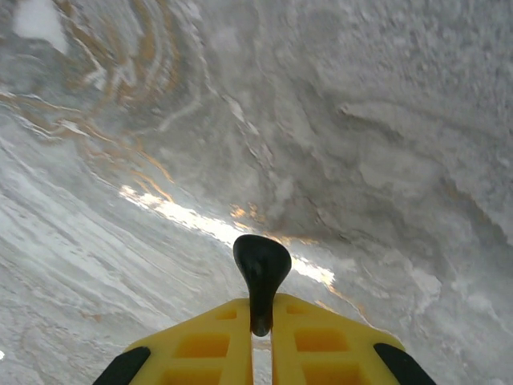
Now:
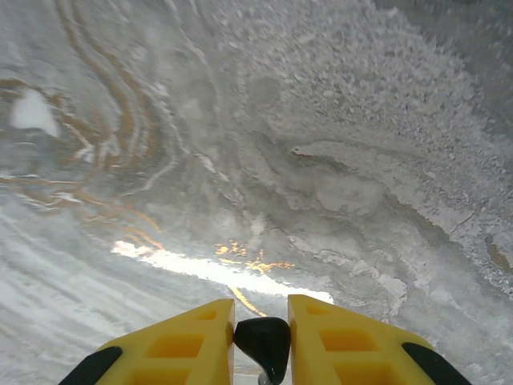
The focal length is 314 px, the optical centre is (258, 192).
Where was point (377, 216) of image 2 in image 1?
[426, 201]
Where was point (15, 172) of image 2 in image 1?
[15, 90]
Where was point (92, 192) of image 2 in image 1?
[100, 125]
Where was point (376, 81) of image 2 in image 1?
[465, 32]
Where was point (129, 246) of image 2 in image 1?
[135, 192]
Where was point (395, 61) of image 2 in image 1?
[498, 7]
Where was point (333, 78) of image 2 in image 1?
[410, 21]
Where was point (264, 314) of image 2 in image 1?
hidden
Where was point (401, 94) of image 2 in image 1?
[495, 53]
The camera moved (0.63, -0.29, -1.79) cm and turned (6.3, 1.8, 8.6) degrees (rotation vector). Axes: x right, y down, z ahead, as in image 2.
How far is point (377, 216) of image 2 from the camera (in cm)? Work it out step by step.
Match in image 1: (426, 201)
Lens distortion: small
Without the rotation = (426, 201) rotated by (-6.3, -1.8, -8.6) degrees = (416, 211)
Parallax in x = 416 - 377 = 39 px
Pixels from centre = 416 - 258 = 158 px
Depth = (focal length * move right - pixels from centre * move ahead) / parallax = (314 * 0.63 - 158 * (-1.79)) / 39 = (197.82 - (-282.82)) / 39 = 480.64 / 39 = 12.3 cm
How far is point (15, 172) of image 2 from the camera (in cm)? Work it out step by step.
Match in image 1: (15, 90)
Lens distortion: small
Without the rotation = (15, 90) rotated by (-6.3, -1.8, -8.6) degrees = (-5, 163)
Parallax in x = -5 - 15 = -20 px
Pixels from centre = -5 - 258 = -263 px
Depth = (focal length * move right - pixels from centre * move ahead) / parallax = (314 * 0.63 - (-263) * (-1.79)) / (-20) = (197.82 - 470.77) / (-20) = -272.95 / (-20) = 13.6 cm
